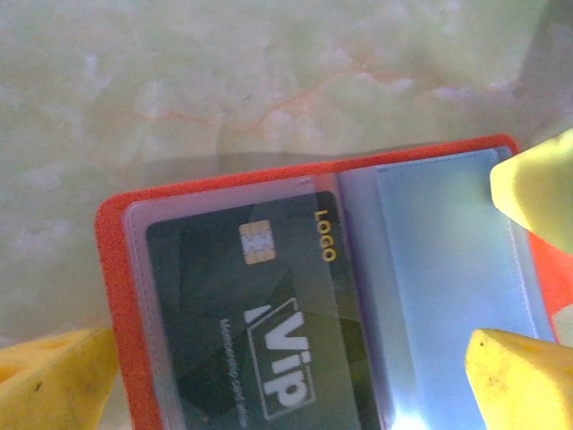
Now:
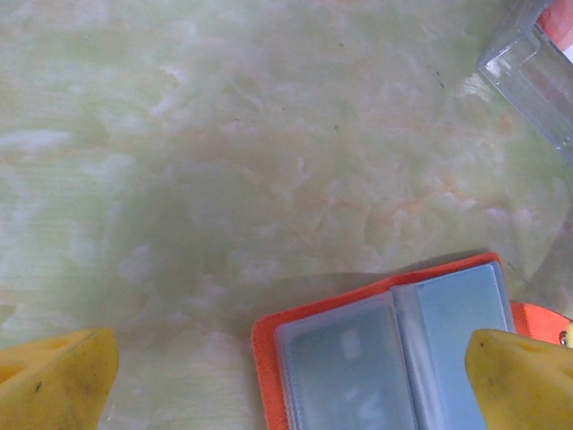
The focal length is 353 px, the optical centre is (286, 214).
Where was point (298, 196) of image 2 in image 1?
[93, 117]
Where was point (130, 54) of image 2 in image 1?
out of view
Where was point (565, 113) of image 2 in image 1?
out of view
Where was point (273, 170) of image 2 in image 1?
[43, 82]
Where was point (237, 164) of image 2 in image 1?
out of view
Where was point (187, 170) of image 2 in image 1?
out of view
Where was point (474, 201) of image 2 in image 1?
[408, 80]
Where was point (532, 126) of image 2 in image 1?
out of view
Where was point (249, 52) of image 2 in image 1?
out of view
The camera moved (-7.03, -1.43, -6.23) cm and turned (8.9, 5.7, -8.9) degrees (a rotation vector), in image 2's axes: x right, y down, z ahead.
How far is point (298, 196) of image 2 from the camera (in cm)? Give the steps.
Same point in image 1: (93, 117)
Lens distortion: small
Without the rotation = (93, 117) rotated by (-8.9, -5.7, 8.9) degrees = (67, 138)
Shift in x = 67 − 298 = -231 px
Pixels from centre = 67 − 286 = -219 px
Depth = (focal length × move right − pixels from centre × move ahead) / shift = (353 × (-7.03) − (-219) × (-6.23)) / (-231) = (-2481.59 − 1364.37) / (-231) = -3845.96 / (-231) = 16.6 cm
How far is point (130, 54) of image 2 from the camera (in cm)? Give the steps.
Same point in image 1: out of view, so can't triangulate
Estimated depth ≈ 15.1 cm
